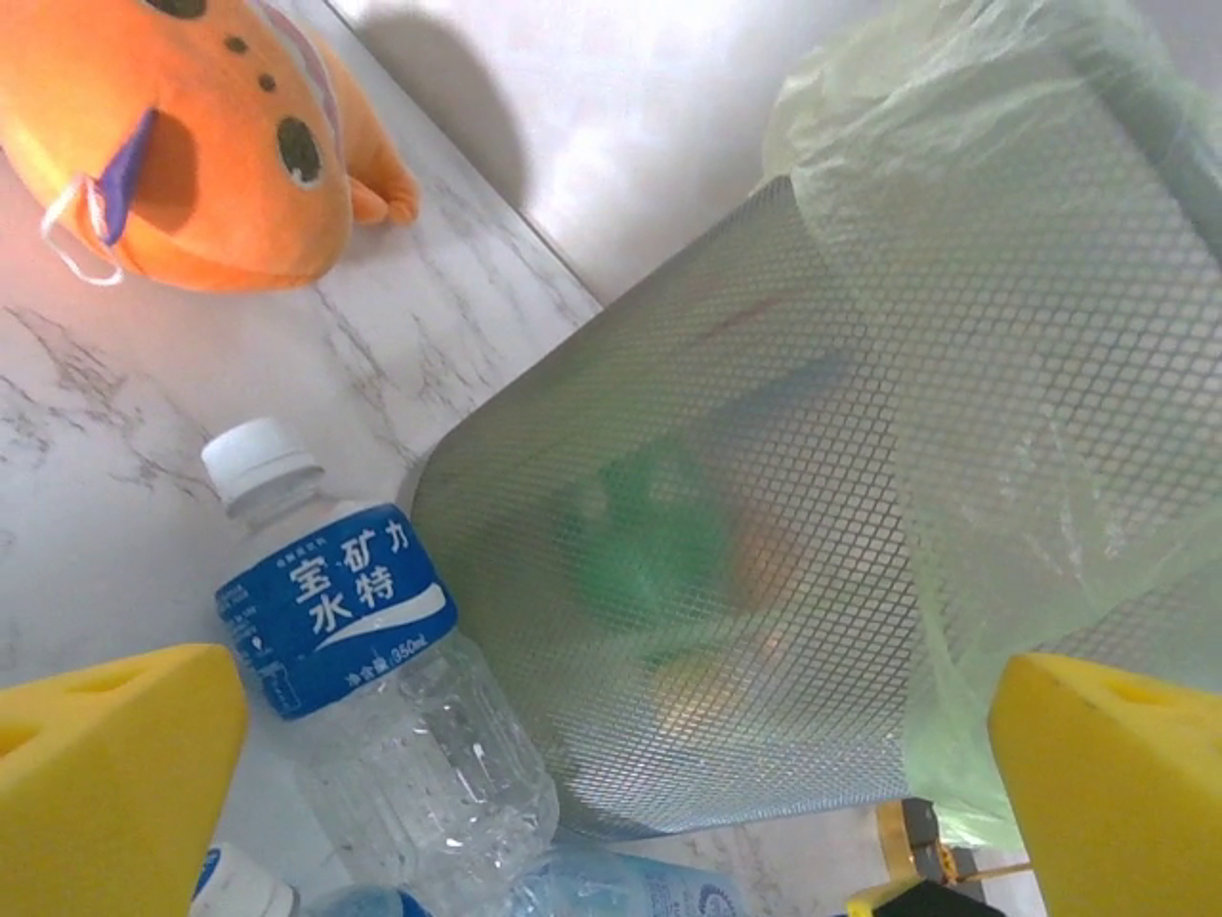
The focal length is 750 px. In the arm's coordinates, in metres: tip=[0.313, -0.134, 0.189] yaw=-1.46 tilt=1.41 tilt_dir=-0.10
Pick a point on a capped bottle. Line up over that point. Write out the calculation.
Capped bottle: at (363, 650)
Spot straight below the gripper: (24, 911)
Offset right in the image ≈ 0.035 m
Offset up in the image ≈ 0.065 m
Image right, in the arm's axes = (cos(yaw), sin(yaw)) = (cos(-1.46), sin(-1.46)) = (0.111, -0.994)
Image up, in the arm's axes = (-sin(yaw), cos(yaw)) = (0.994, 0.111)
Move = offset right · image right + offset up · image up = 0.035 · (0.111, -0.994) + 0.065 · (0.994, 0.111) = (0.068, -0.028) m
Target = tip + move = (0.313, -0.134) + (0.068, -0.028) = (0.381, -0.162) m
Distance to move = √(0.068² + (-0.028)²) = 0.074 m
Lined up before moving (within 0.02 m)? 0.074 ≥ 0.02, so no
